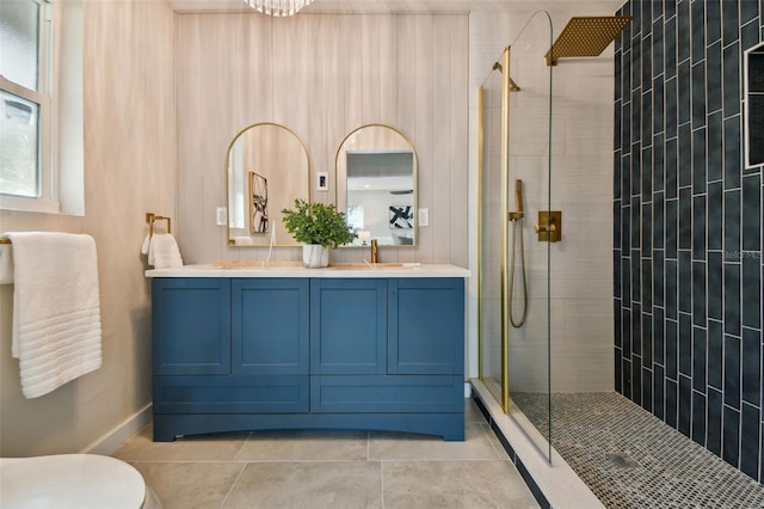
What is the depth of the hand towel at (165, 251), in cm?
209.0
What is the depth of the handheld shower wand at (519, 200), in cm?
182.2
